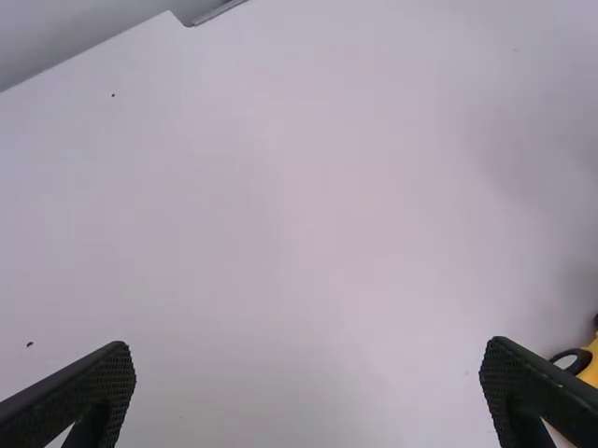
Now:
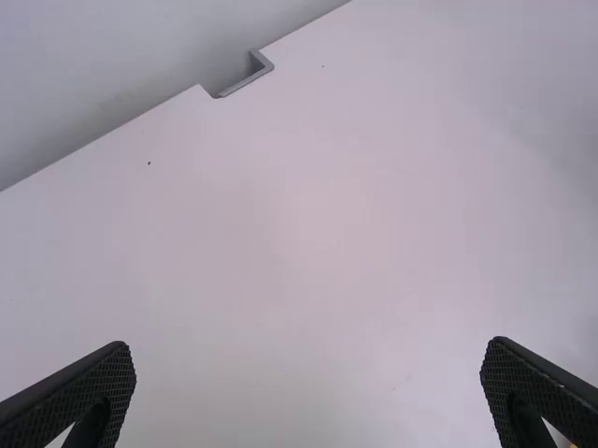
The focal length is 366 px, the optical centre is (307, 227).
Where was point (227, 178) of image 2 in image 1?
[199, 113]
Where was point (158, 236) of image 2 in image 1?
[124, 172]
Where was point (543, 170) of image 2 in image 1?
[530, 117]
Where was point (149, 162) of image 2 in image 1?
[113, 93]
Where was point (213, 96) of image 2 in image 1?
[185, 24]
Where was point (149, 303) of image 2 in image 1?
[114, 242]
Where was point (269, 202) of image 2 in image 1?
[244, 139]
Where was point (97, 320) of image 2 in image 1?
[58, 258]
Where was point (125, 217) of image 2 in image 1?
[88, 152]
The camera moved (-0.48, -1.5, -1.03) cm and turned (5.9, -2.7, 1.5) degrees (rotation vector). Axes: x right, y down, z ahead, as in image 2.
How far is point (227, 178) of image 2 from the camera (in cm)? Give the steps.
Match in image 1: (199, 113)
Lens distortion: small
Corrected for the turn = (199, 113) rotated by (-5.9, 2.7, -1.5) degrees = (218, 157)
Disparity in y = 157 - 178 = -21 px
Pixels from centre = 157 - 227 = -70 px
Depth = (focal length × move down - pixels from centre × move ahead) / disparity = (366 × (-1.5) - (-70) × (-1.03)) / (-21) = (-549 - 72.1) / (-21) = -621.1 / (-21) = 29.6 cm
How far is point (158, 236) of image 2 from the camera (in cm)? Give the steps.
Match in image 1: (124, 172)
Lens distortion: small
Corrected for the turn = (124, 172) rotated by (-5.9, 2.7, -1.5) degrees = (146, 215)
Disparity in y = 215 - 236 = -21 px
Pixels from centre = 215 - 227 = -12 px
Depth = (focal length × move down - pixels from centre × move ahead) / disparity = (366 × (-1.5) - (-12) × (-1.03)) / (-21) = (-549 - 12.36) / (-21) = -561.36 / (-21) = 26.7 cm
